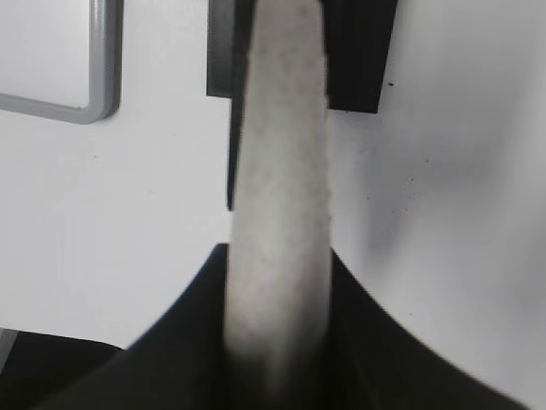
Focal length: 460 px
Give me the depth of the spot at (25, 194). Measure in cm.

It's roughly 24.1 cm from the lens.

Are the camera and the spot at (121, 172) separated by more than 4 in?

Yep.

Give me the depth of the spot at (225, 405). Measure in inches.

The spot at (225, 405) sits about 3.5 in away.

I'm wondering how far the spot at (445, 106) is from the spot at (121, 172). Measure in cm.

Best guess: 15.6 cm.

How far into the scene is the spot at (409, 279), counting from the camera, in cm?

Depth: 24.6 cm.

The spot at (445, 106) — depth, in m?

Estimated at 0.203 m.

